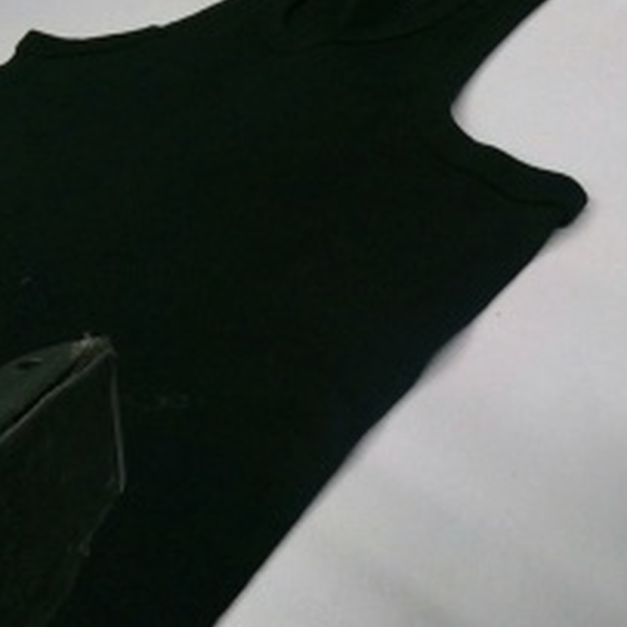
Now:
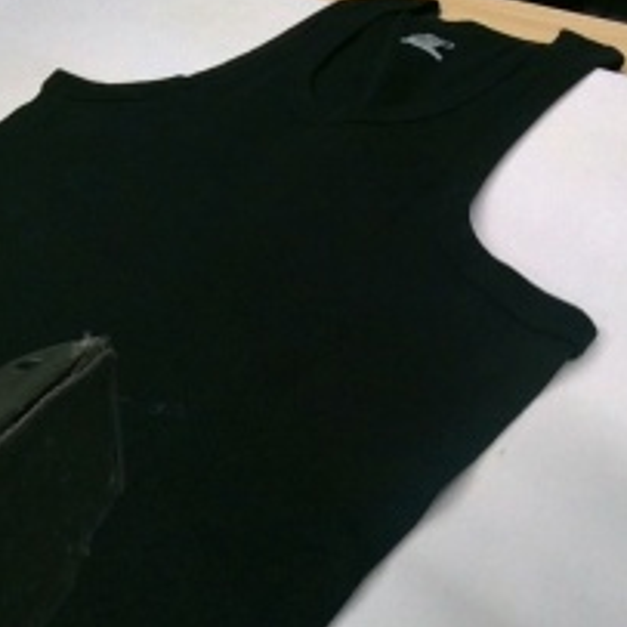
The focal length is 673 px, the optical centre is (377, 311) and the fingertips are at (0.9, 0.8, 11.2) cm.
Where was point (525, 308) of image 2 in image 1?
[513, 183]
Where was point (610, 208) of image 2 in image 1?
[593, 92]
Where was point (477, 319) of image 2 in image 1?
[464, 197]
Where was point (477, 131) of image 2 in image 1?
[454, 41]
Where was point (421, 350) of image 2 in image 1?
[409, 230]
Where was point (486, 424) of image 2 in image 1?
[480, 290]
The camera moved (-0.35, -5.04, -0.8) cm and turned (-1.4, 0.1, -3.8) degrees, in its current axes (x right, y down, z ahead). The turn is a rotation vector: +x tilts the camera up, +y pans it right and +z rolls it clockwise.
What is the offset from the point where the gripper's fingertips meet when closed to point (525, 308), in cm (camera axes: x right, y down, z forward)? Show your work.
Same point in image 1: (513, 183)
Lens distortion: small
Without the rotation = (513, 183) rotated by (1.4, -0.1, 3.8) degrees = (521, 175)
Shift in y = 175 - 308 = -133 px
Pixels from centre = 175 - 311 = -136 px
Depth = (focal length * move down - pixels from centre * move ahead) / shift = (673 * (-5.04) - (-136) * (-0.8)) / (-133) = (-3391.92 - 108.8) / (-133) = -3500.72 / (-133) = 26.3 cm
Right of the camera = (x - centre x) * depth / focal length = (525 - 377) * 26.3 / 673 = 5.8 cm
Down from the camera = (y - centre y) * depth / focal length = (308 - 311) * 26.3 / 673 = -0.1 cm
From the fingertips = (right, down, depth) - fingertips = (5.8, -0.1, 26.3) - (0.9, 0.8, 11.2) = (4.9, -0.9, 15.1) cm
Between the fingers? no
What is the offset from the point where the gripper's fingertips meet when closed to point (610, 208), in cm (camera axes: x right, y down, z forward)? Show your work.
Same point in image 1: (593, 92)
Lens distortion: small
Without the rotation = (593, 92) rotated by (1.4, -0.1, 3.8) degrees = (608, 89)
Shift in y = 89 - 208 = -119 px
Pixels from centre = 89 - 311 = -222 px
Depth = (focal length * move down - pixels from centre * move ahead) / shift = (673 * (-5.04) - (-222) * (-0.8)) / (-119) = (-3391.92 - 177.6) / (-119) = -3569.52 / (-119) = 30.0 cm
Right of the camera = (x - centre x) * depth / focal length = (610 - 377) * 30.0 / 673 = 10.4 cm
Down from the camera = (y - centre y) * depth / focal length = (208 - 311) * 30.0 / 673 = -4.6 cm
From the fingertips = (right, down, depth) - fingertips = (10.4, -4.6, 30.0) - (0.9, 0.8, 11.2) = (9.5, -5.4, 18.8) cm
Between the fingers? no
